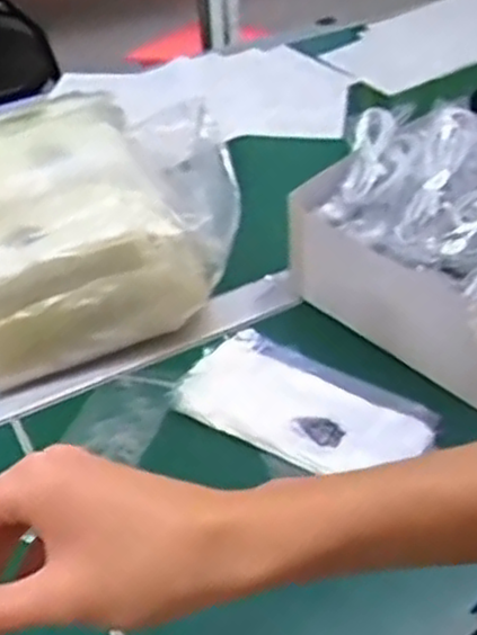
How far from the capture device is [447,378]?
58.7 cm

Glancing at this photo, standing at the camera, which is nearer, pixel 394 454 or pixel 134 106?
pixel 394 454

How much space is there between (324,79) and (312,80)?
14 mm

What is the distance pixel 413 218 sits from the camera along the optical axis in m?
0.575

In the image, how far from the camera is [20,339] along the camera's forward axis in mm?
588

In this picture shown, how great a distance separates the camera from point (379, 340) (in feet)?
2.063

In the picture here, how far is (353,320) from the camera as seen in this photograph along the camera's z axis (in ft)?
2.079

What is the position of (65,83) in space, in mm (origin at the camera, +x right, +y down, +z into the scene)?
(-208, -282, 1010)

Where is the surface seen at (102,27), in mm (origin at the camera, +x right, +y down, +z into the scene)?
(-268, -570, 1650)

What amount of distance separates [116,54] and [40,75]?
0.203 meters

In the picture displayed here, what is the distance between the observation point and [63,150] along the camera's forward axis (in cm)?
62.9

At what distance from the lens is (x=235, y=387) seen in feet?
1.922

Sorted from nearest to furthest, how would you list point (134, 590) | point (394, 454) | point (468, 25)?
point (134, 590) → point (394, 454) → point (468, 25)

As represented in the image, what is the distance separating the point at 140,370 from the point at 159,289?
0.212ft

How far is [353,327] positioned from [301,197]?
0.358ft

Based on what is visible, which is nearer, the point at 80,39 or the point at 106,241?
the point at 106,241

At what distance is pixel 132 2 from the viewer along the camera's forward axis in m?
1.548

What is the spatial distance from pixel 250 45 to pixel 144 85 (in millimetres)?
145

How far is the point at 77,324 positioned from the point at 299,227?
0.185 m

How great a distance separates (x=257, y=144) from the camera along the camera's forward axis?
931mm

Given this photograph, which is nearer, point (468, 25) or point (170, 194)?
point (170, 194)

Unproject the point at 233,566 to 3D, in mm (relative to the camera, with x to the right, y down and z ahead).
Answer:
(-2, 95, 306)

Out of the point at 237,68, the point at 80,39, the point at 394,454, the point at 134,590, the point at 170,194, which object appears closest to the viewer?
the point at 134,590
